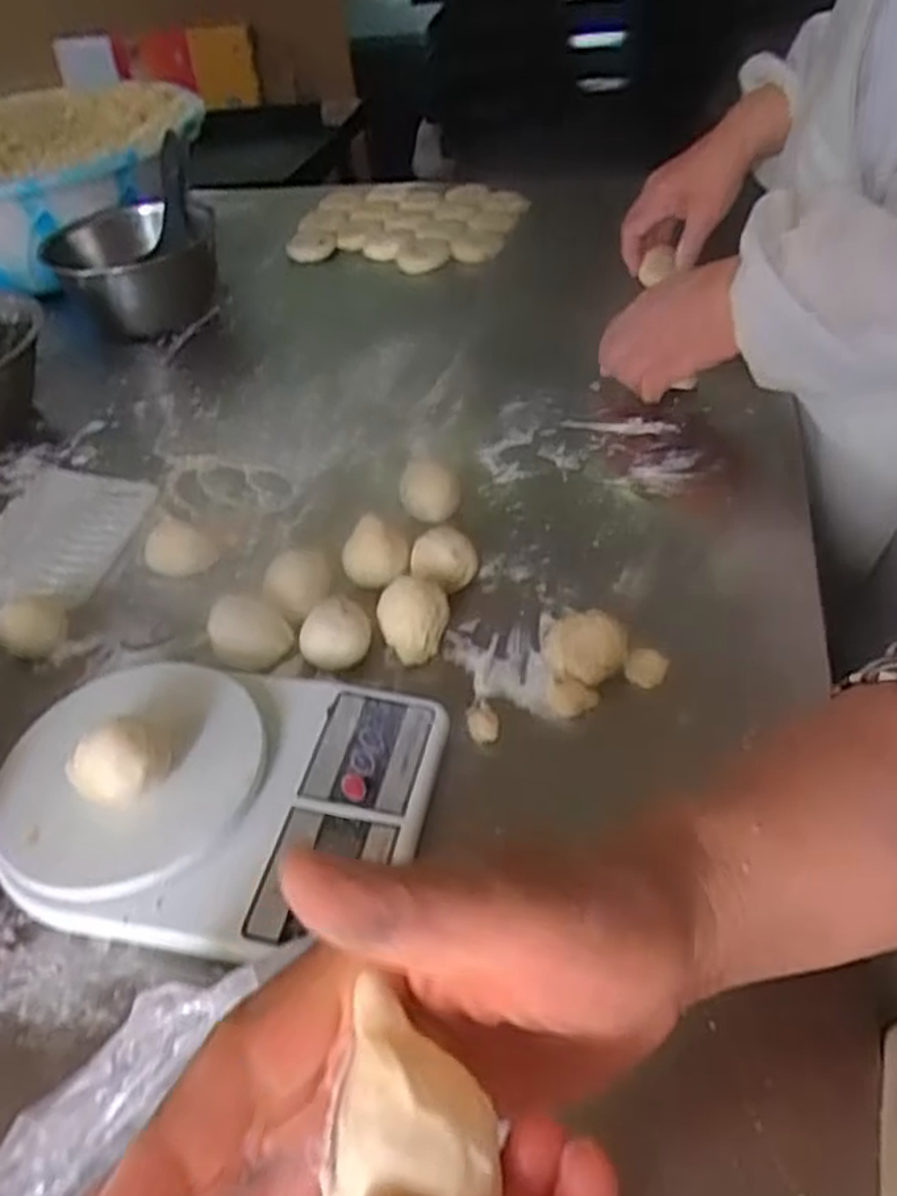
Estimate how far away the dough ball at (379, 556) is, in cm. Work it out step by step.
Endpoints: (373, 513), (373, 590)
Actual span ≈ 5.0 cm
Span in the image = 590 − 513 = 77 px
Focal length ≈ 890 px
Distance from the camera = focal length × actual span ÷ span in the image = 890 × 5.0 ÷ 77 = 57.8 cm
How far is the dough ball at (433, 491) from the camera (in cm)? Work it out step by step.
Endpoints: (429, 458), (429, 524)
Actual span ≈ 4.7 cm
Span in the image = 524 − 458 = 66 px
Distance from the camera = focal length × actual span ÷ span in the image = 890 × 4.7 ÷ 66 = 63.4 cm
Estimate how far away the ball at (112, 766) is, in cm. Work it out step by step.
Endpoints: (67, 764), (171, 763)
Actual span ≈ 5.0 cm
Span in the image = √((171 − 67)² + (764 − 763)²) = 104 px
Distance from the camera = focal length × actual span ÷ span in the image = 890 × 5.0 ÷ 104 = 42.8 cm
